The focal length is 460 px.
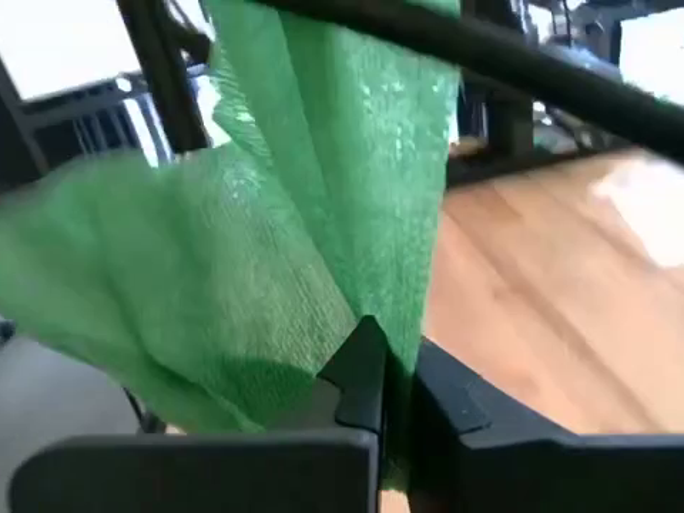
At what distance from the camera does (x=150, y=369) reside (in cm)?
13.9

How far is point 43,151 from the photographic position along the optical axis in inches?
89.67

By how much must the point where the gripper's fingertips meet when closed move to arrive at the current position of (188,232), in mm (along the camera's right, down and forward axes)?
(-59, -27, 36)

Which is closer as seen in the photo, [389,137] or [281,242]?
[389,137]

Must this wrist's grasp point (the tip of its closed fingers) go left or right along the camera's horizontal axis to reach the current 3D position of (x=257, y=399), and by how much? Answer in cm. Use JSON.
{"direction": "left", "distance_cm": 3.4}

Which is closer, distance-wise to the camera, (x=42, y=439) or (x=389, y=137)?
(x=389, y=137)

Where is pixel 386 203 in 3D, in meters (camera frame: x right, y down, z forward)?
(0.010, -0.011, 0.099)

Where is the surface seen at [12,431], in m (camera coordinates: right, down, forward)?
(-1.075, 0.568, 1.486)

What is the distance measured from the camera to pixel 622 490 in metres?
0.036

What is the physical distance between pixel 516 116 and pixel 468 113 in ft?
0.220

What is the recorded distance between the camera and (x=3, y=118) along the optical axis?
7.185 ft

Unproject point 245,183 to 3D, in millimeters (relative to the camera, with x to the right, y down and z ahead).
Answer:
(-29, -22, 138)

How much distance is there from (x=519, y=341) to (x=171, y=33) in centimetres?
41.9

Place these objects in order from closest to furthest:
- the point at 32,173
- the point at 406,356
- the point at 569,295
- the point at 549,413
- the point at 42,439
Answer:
1. the point at 406,356
2. the point at 549,413
3. the point at 569,295
4. the point at 42,439
5. the point at 32,173

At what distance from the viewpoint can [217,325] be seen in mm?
135

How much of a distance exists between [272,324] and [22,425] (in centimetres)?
180.4

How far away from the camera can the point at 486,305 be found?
334mm

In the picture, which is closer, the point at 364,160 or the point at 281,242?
the point at 364,160

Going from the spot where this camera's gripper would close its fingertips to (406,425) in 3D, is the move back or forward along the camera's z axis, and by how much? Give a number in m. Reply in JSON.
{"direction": "back", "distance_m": 0.026}

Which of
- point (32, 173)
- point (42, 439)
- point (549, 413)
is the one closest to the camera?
point (549, 413)

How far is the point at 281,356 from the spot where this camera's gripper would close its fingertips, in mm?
34

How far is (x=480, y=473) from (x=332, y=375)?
0.099 feet

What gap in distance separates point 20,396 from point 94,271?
6.247ft

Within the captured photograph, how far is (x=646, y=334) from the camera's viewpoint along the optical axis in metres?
0.278

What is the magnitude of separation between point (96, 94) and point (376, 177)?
108.52 inches

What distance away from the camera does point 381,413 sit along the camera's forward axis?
0.222ft

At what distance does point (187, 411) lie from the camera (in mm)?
134
